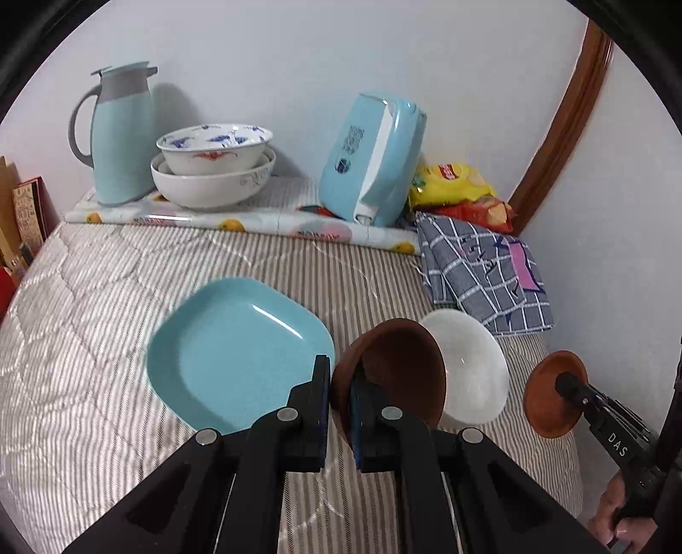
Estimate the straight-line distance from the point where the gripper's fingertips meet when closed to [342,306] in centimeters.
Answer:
17.5

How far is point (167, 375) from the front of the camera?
17.5 centimetres

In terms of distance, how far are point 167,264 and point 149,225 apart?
0.096m

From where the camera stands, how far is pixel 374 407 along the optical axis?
0.081 metres

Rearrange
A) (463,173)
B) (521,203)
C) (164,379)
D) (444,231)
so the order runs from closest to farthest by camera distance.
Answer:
(164,379) → (444,231) → (463,173) → (521,203)

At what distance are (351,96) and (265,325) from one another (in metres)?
0.412

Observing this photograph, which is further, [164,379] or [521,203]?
[521,203]

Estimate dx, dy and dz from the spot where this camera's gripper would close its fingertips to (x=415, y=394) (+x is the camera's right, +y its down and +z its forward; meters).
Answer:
(0.043, 0.018, 0.000)

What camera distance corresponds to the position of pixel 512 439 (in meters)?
0.239

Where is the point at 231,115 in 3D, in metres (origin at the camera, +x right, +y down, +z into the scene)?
(-0.189, -0.326, 0.361)

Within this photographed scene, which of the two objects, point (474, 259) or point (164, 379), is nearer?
point (164, 379)

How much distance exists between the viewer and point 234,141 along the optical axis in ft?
1.235

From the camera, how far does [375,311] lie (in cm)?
31.2

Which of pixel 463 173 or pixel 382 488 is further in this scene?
pixel 463 173

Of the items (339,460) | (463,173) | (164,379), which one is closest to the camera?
(164,379)

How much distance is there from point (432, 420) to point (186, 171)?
0.369 m

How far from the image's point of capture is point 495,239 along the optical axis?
0.368 m

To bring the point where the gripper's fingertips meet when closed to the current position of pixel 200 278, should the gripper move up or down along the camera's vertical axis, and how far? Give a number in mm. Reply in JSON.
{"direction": "up", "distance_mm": 55}

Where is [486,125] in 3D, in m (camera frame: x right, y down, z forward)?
(0.319, -0.364, 0.402)

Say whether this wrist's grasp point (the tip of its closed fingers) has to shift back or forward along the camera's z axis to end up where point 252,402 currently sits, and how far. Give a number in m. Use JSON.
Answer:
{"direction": "forward", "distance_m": 0.067}

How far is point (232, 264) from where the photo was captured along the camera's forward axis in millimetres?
299

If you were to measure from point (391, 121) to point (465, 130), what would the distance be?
0.953ft

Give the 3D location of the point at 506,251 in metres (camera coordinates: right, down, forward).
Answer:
(0.286, -0.076, 0.370)

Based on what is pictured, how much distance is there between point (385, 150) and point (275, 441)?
11.93 inches

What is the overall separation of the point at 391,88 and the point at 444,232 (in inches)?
11.34

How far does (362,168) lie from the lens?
1.090 feet

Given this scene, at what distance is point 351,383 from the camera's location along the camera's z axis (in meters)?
0.098
